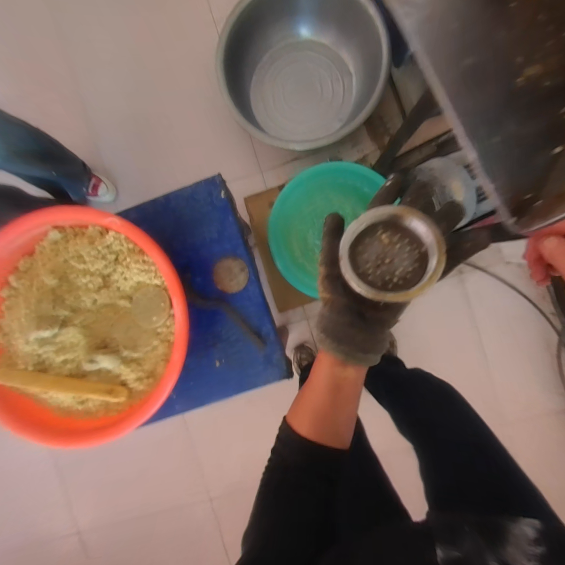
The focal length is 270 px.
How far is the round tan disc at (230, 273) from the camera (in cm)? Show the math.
Edges: (230, 256), (230, 294)
Real size ≈ 8.6 cm
Size in the image = 294 - 256 = 38 px
Depth = focal length * real size / size in the image = 270 * 8.6 / 38 = 61.1 cm
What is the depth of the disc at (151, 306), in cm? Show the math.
Edges: (151, 284), (151, 328)
Real size ≈ 8.1 cm
Size in the image = 328 - 284 = 44 px
Depth = focal length * real size / size in the image = 270 * 8.1 / 44 = 49.7 cm
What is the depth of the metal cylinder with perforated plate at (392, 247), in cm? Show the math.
Edges: (338, 253), (446, 253)
Real size ≈ 12.1 cm
Size in the image = 446 - 338 = 108 px
Depth = focal length * real size / size in the image = 270 * 12.1 / 108 = 30.2 cm
